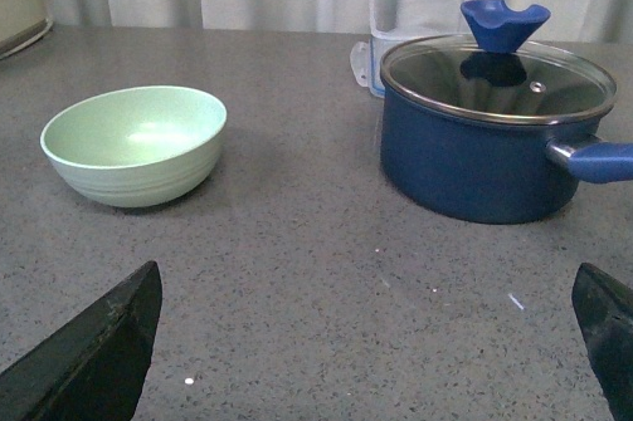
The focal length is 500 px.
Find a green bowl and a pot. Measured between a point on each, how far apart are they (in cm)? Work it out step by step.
Green bowl: pixel (132, 147), depth ≈ 43.9 cm
Pot: pixel (490, 141), depth ≈ 32.9 cm
Offset across the image ≈ 27.5 cm
Depth offset = 43.9 - 32.9 = 11.0 cm
Straight-line distance = sqrt(offset across the image^2 + depth offset^2) = sqrt(27.5^2 + 11.0^2) = 29.6 cm
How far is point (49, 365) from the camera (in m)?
0.070
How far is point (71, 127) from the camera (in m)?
0.398
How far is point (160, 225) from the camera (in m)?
0.367
